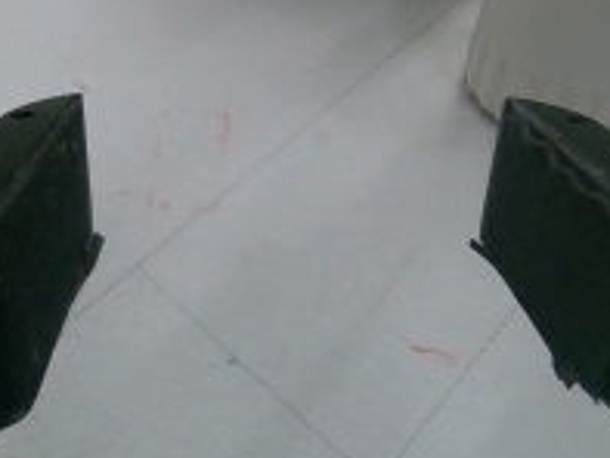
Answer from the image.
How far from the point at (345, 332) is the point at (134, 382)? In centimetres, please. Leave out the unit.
6.1
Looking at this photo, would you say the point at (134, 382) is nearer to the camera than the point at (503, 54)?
yes
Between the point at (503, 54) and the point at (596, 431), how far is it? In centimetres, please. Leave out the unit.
11.6
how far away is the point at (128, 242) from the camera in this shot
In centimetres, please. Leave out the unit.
20.4
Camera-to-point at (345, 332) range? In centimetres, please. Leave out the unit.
19.5
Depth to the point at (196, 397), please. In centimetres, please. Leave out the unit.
18.0
